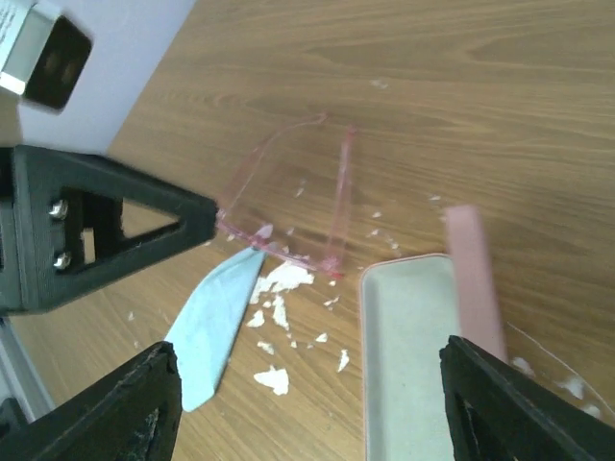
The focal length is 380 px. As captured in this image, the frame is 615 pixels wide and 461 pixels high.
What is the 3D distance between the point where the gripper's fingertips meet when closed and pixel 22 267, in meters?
0.120

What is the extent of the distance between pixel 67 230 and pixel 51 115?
55.9 centimetres

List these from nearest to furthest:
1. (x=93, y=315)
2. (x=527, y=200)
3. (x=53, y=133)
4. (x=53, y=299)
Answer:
1. (x=53, y=299)
2. (x=527, y=200)
3. (x=93, y=315)
4. (x=53, y=133)

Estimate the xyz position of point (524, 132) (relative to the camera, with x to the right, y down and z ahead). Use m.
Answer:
(0.148, -0.069, 0.256)

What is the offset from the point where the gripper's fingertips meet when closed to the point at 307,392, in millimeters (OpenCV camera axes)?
(-2, 81, 171)

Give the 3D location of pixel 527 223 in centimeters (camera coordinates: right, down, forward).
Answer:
(13.6, -0.5, 23.3)

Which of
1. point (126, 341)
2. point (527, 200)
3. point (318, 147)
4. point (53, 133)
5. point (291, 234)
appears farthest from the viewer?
point (53, 133)

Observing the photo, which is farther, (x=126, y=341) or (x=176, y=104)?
(x=176, y=104)

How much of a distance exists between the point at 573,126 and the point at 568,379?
0.157 meters

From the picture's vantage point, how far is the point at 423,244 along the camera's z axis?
26.4 cm

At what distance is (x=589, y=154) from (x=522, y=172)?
37 mm

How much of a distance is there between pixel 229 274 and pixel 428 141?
205 millimetres

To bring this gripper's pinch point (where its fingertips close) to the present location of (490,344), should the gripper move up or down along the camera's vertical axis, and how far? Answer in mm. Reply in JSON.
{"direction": "down", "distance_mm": 32}

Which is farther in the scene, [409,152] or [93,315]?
[93,315]

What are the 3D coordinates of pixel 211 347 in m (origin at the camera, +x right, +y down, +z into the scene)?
(-0.085, 0.100, 0.327)

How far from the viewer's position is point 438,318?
0.783ft

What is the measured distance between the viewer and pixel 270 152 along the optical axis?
0.391m

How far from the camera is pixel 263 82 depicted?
1.470ft

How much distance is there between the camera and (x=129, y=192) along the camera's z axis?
6.10 inches

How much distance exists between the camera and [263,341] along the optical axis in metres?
0.303

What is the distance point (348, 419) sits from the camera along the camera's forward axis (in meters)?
0.245

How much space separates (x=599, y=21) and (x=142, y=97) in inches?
23.83

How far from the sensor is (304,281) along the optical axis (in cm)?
30.5

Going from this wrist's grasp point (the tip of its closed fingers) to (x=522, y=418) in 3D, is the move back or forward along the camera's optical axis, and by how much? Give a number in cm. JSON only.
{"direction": "back", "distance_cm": 3.1}

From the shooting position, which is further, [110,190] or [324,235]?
[324,235]

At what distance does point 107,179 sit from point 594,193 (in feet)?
0.850

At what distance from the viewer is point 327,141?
35.3cm
